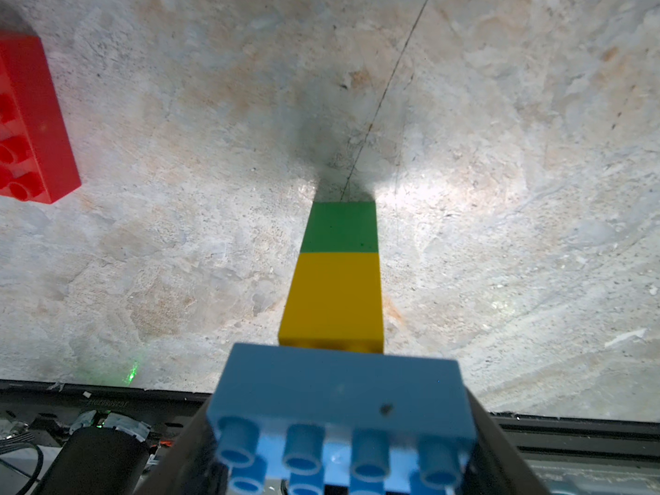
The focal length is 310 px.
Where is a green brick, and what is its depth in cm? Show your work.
Location: (340, 230)
Edges: (306, 227), (376, 227)
Size in the image = 376 - 306 = 70 px
True size ≈ 3.0 cm
Depth = focal length * true size / size in the image = 310 * 3.0 / 70 = 13.3 cm
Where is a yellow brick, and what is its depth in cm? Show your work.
Location: (334, 304)
Edges: (288, 297), (381, 303)
Size in the image = sqrt((381 - 288)^2 + (303 - 297)^2) = 93 px
True size ≈ 3.0 cm
Depth = focal length * true size / size in the image = 310 * 3.0 / 93 = 10.0 cm
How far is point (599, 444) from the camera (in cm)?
24.3
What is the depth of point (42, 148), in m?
0.135
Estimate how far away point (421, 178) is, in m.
0.146
